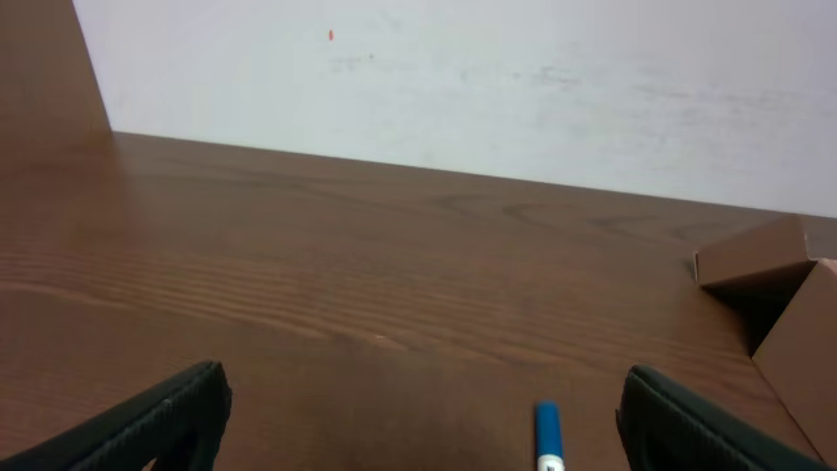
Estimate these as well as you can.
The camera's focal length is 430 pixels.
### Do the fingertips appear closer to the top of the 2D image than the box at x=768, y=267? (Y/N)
N

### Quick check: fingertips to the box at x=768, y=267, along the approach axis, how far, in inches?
8.7

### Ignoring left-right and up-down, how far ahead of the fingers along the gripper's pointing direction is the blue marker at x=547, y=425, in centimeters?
11.7

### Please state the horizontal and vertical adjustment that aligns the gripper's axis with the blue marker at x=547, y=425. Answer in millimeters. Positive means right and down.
(+80, +153)

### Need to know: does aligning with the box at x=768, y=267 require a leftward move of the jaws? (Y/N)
N

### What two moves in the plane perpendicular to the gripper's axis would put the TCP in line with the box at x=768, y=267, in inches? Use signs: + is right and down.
(+10.9, +3.8)

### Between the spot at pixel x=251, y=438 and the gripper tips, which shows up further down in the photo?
the spot at pixel x=251, y=438

